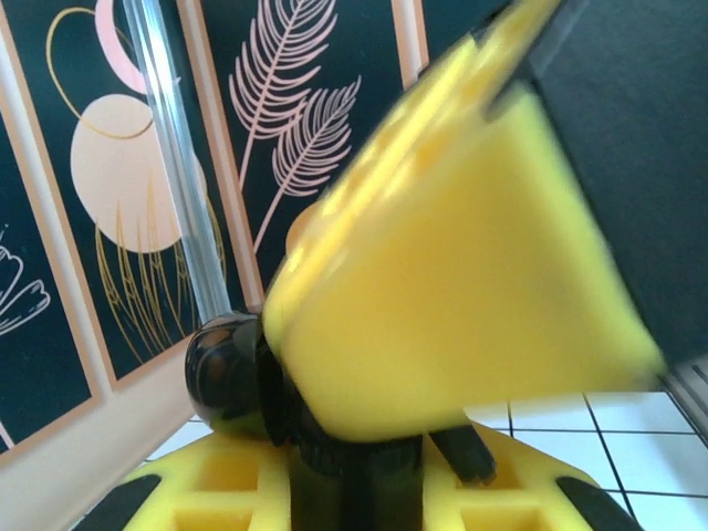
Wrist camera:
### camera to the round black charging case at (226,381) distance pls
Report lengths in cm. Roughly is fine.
About 7 centimeters from the camera.

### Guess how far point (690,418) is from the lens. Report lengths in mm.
I'd say 516 millimeters.

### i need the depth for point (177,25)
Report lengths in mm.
Approximately 726 millimeters.

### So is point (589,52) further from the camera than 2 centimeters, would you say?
yep

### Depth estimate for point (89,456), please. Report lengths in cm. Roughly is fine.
It's about 58 centimeters away.

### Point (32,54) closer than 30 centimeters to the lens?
nope

